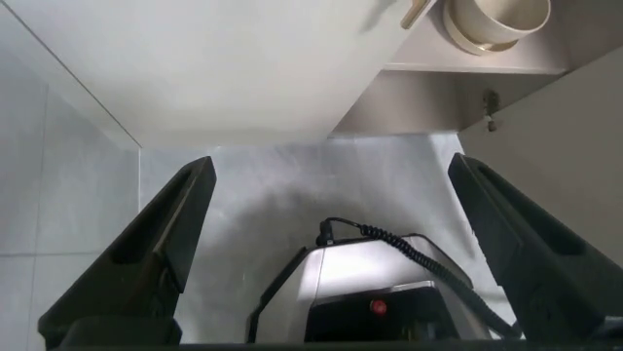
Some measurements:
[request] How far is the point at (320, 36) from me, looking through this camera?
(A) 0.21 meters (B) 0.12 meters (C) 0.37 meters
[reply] (C)
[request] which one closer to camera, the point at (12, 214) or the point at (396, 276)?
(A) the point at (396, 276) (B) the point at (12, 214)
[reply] (B)
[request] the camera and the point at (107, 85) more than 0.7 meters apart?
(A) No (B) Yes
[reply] (A)
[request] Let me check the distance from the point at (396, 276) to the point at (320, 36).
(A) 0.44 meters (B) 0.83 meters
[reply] (A)
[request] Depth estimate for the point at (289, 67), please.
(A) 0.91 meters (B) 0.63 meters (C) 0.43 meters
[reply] (C)
